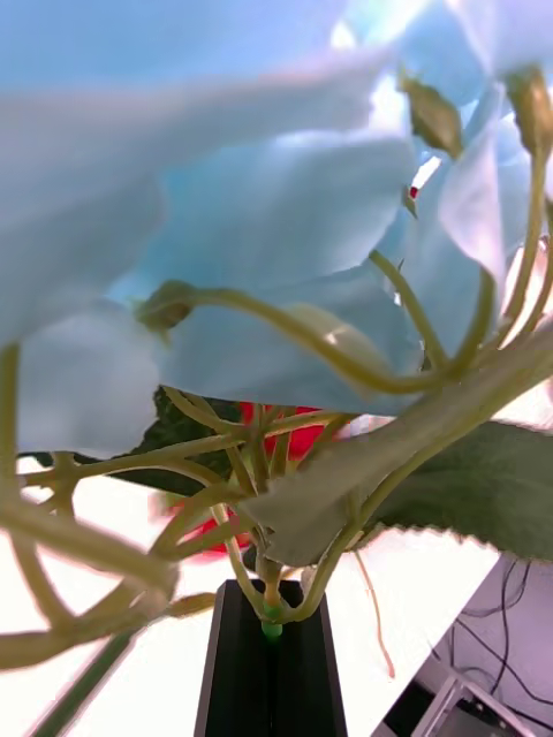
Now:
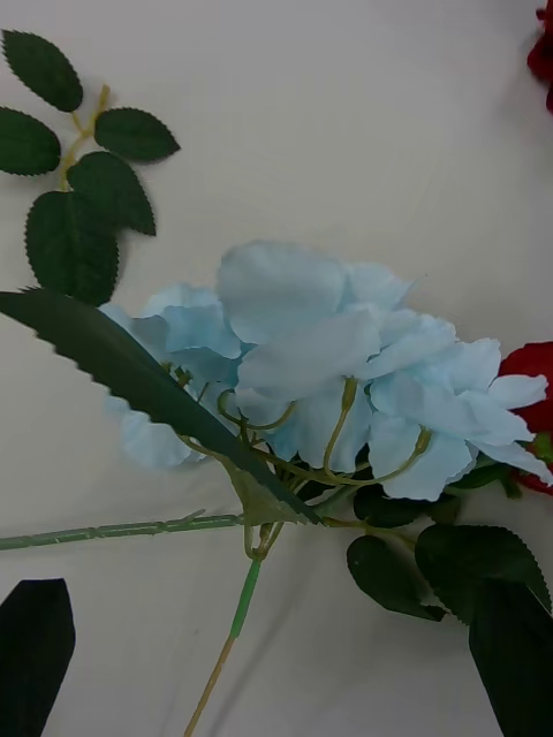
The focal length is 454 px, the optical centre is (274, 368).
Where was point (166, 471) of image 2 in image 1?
out of view
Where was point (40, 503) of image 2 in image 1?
out of view
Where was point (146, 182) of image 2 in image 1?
out of view
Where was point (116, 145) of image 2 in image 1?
out of view
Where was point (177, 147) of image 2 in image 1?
out of view
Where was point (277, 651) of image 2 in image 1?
out of view
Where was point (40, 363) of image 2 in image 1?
out of view
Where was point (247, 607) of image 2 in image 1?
out of view
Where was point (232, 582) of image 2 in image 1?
out of view
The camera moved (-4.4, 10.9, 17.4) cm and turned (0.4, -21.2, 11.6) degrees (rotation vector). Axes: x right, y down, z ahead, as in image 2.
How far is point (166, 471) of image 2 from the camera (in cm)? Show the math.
Same point in image 1: out of view, so can't triangulate
Depth: about 22.2 cm
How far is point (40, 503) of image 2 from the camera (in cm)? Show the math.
Same point in image 1: out of view, so can't triangulate
Depth: about 21.8 cm
